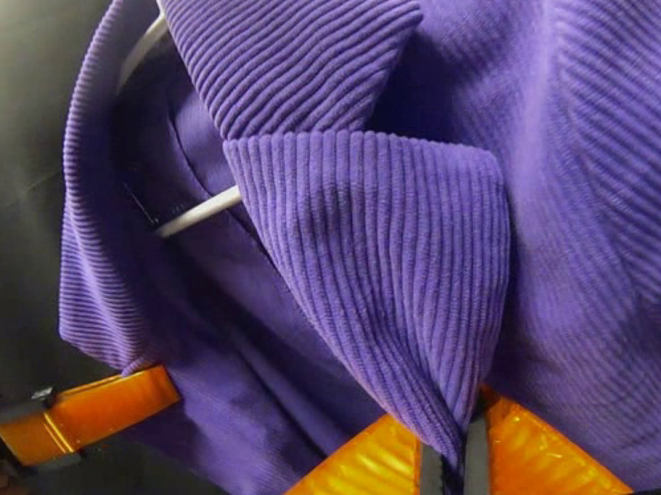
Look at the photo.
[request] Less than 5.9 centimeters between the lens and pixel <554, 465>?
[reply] no
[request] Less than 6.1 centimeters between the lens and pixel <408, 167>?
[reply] no
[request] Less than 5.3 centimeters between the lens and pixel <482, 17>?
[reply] no
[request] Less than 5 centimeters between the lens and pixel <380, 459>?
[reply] no
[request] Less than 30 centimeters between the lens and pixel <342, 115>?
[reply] yes
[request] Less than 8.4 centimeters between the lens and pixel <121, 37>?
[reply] no
